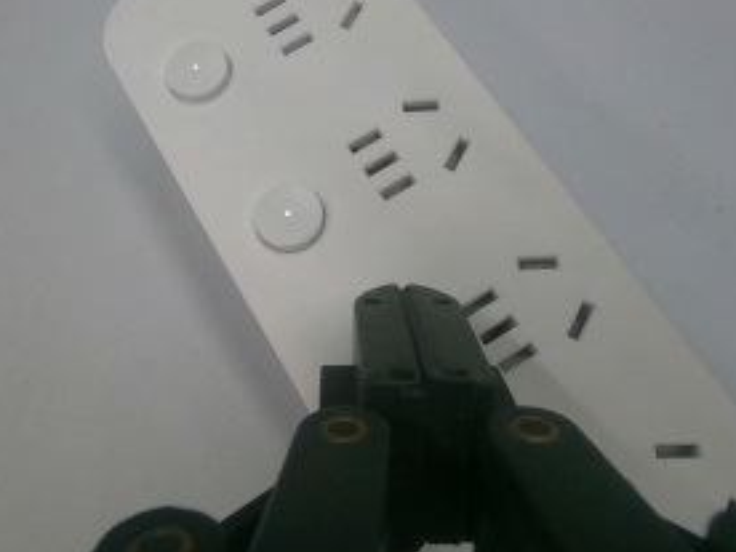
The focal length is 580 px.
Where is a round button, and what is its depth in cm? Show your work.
Pixel: (289, 214)
Edges: (254, 218), (324, 218)
Span in pixels = 324 − 254 = 70 px
Actual span ≈ 1.4 cm
Distance from the camera = focal length × actual span / span in pixels = 580 × 1.4 / 70 = 11.6 cm
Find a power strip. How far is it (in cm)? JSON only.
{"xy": [364, 177], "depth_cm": 11.8}
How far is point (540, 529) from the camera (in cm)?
5.7
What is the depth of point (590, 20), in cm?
15.9
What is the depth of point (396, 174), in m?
0.117
